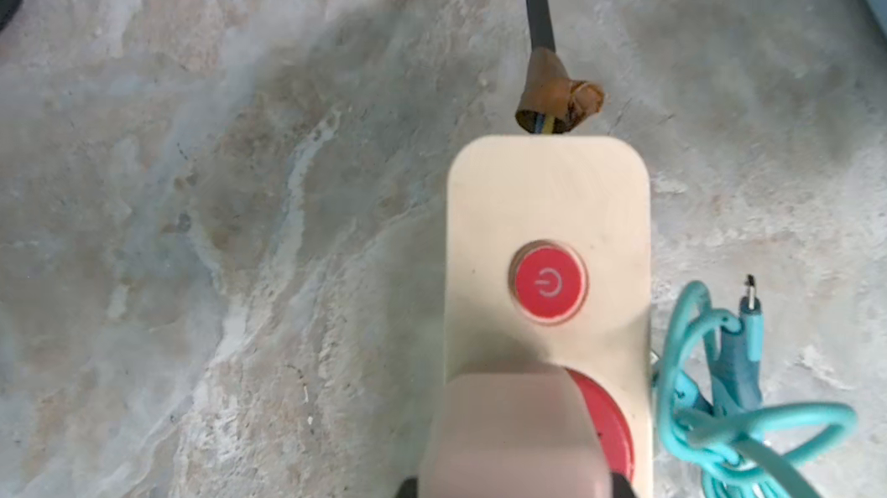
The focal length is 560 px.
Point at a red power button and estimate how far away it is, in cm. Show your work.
Position in the image: (549, 276)
Edge pixels: (512, 282), (586, 282)
Size in the image = 586 − 512 = 74 px
True size ≈ 1.6 cm
Depth = focal length × true size ÷ size in the image = 560 × 1.6 ÷ 74 = 12.1 cm
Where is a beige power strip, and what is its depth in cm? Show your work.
Position in the image: (549, 202)
Edge pixels: (444, 324), (649, 324)
Size in the image = 649 − 444 = 205 px
True size ≈ 4.6 cm
Depth = focal length × true size ÷ size in the image = 560 × 4.6 ÷ 205 = 12.6 cm
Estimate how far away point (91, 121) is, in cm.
20.4
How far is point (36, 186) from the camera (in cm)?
19.8
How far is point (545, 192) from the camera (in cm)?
12.6
